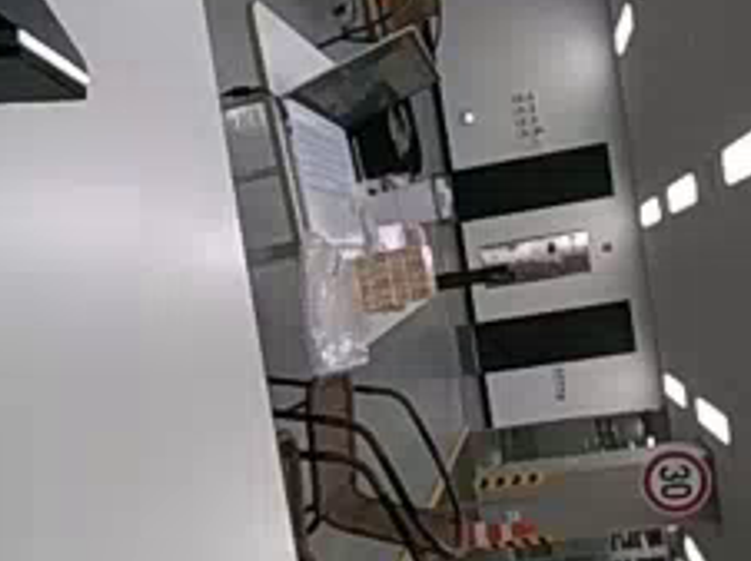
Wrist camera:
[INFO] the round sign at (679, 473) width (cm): 43.6
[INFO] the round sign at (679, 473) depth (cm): 477.3
